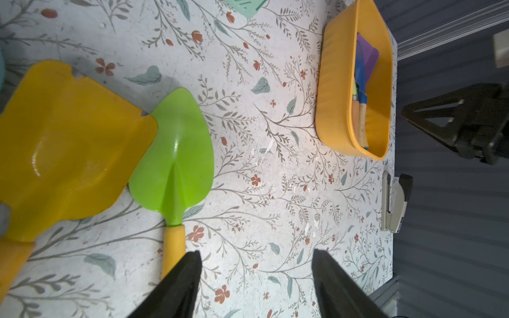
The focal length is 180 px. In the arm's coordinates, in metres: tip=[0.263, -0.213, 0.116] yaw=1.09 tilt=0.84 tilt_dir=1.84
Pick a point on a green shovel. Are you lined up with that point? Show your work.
Green shovel: pixel (170, 182)
Spot straight below the gripper: (188, 220)
Gap right in the picture ≈ -0.019 m
Gap up in the picture ≈ 0.034 m
Picture right, in the arm's axes = (cos(yaw), sin(yaw)) = (cos(1.09), sin(1.09)) = (0.462, 0.887)
Picture up, in the arm's axes = (-sin(yaw), cos(yaw)) = (-0.887, 0.462)
Move = gap right × picture right + gap up × picture up = -0.019 × (0.462, 0.887) + 0.034 × (-0.887, 0.462) = (-0.039, -0.001) m
Goal = tip + move = (0.263, -0.213) + (-0.039, -0.001) = (0.224, -0.214) m
Length of the move = √((-0.039)² + (-0.001)²) = 0.039 m
Lined up (within 0.02 m)? 0.039 ≥ 0.02, so no
